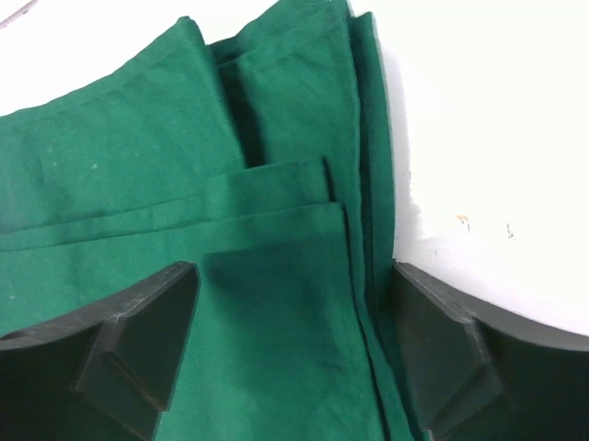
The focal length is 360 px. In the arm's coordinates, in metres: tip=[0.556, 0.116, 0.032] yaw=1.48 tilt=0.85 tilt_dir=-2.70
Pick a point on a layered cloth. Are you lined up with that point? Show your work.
Layered cloth: at (138, 185)
Going straight down, the gripper lands at: (285, 264)
Gap right in the picture ~ -0.090 m
Gap up in the picture ~ 0.029 m
Picture right, in the arm's axes = (cos(yaw), sin(yaw)) = (cos(1.48), sin(1.48)) = (0.091, 0.996)
Picture up, in the arm's axes = (-sin(yaw), cos(yaw)) = (-0.996, 0.091)
Move = gap right * picture right + gap up * picture up = -0.090 * (0.091, 0.996) + 0.029 * (-0.996, 0.091) = (-0.037, -0.087) m
Goal = tip + move = (0.556, 0.116) + (-0.037, -0.087) = (0.519, 0.029) m
Distance to move = sqrt((-0.037)**2 + (-0.087)**2) = 0.095 m
Lined up (within 0.02 m)? 0.095 >= 0.02, so no
